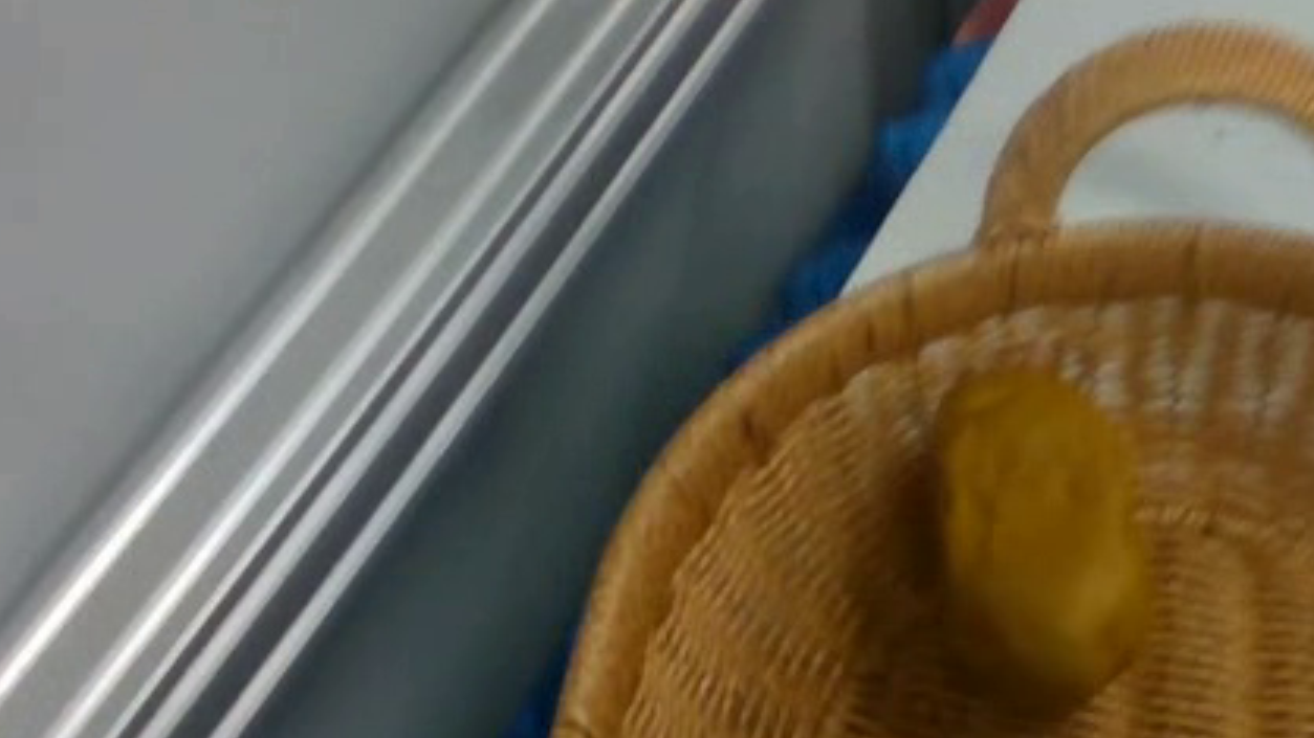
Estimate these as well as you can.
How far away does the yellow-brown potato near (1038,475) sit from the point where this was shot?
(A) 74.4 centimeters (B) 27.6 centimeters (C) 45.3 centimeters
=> (C) 45.3 centimeters
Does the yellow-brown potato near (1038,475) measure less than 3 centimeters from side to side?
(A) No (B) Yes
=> (A) No
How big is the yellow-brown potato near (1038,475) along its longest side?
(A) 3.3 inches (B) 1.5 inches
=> (A) 3.3 inches
